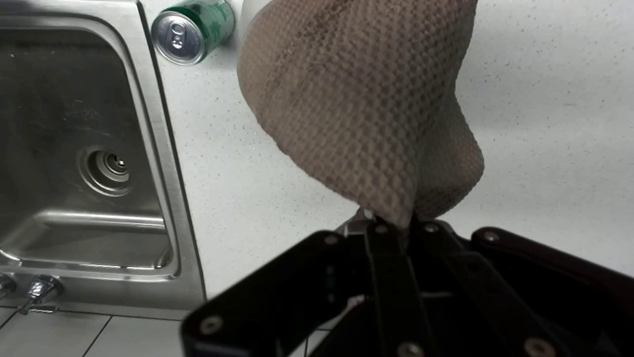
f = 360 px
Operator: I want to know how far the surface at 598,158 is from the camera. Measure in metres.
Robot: 0.496 m
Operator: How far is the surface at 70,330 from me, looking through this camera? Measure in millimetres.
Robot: 721 mm
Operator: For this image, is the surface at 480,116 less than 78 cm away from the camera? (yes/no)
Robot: yes
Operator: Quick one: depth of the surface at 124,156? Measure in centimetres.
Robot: 71.3 cm
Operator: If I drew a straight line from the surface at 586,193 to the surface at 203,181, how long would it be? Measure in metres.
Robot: 0.569 m
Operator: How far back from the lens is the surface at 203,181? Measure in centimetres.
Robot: 56.6 cm
